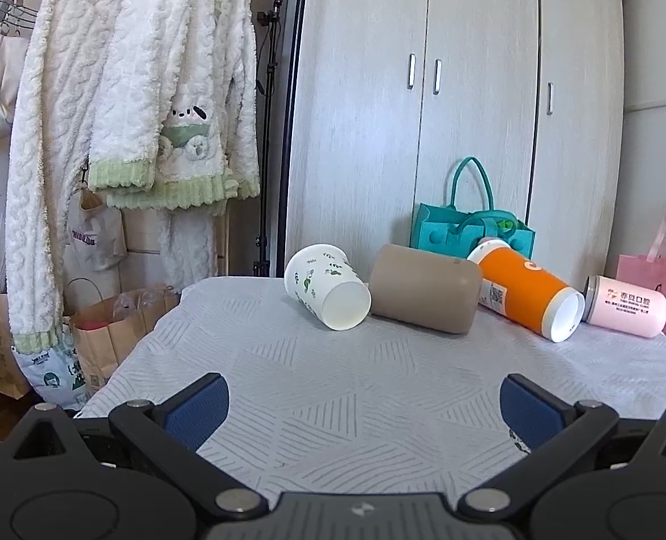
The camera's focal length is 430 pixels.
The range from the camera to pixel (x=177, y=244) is 108.7 cm.
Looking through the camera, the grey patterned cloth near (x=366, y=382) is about 31.3 cm away.
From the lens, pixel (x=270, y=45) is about 126.1 cm away.
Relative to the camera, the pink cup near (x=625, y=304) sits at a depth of 42.2 cm.
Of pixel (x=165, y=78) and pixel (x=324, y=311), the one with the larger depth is pixel (x=165, y=78).
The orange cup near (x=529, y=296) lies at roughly 41.9 cm from the camera.
